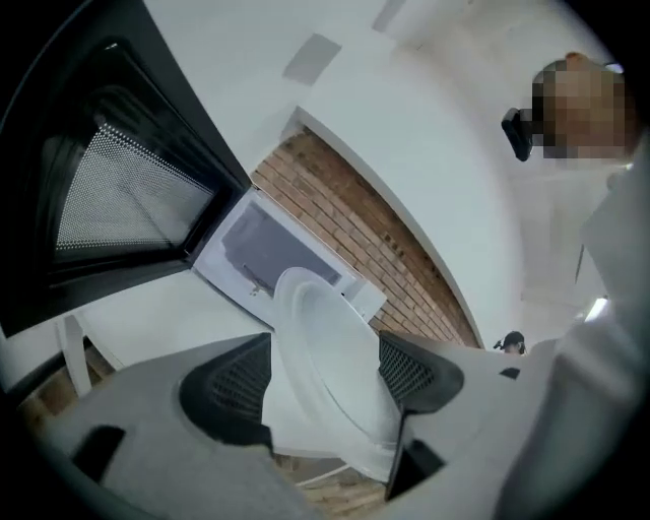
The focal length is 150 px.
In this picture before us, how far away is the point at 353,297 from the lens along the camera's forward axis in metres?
0.34

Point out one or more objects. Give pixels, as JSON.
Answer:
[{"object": "turntable plate", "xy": [316, 316]}, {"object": "open door", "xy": [113, 194]}]

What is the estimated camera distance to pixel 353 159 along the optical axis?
0.59 m

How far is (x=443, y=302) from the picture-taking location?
3.190 feet

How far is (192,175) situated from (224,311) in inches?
10.74

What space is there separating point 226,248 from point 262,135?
0.45 metres

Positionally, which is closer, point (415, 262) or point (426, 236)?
point (426, 236)

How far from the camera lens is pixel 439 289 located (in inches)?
37.04

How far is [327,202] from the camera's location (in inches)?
27.28

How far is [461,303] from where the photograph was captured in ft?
3.03

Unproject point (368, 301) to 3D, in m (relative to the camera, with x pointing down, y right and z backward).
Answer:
(0.101, 0.104, -0.352)

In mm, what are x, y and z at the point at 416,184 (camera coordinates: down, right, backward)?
(-357, 440, -623)

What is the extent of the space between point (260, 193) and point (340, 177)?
51.3 cm

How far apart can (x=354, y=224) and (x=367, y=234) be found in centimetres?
8.1

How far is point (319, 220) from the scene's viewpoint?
2.282ft

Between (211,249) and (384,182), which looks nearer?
(211,249)

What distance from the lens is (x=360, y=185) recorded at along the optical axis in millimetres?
717

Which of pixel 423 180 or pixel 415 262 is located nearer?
pixel 423 180
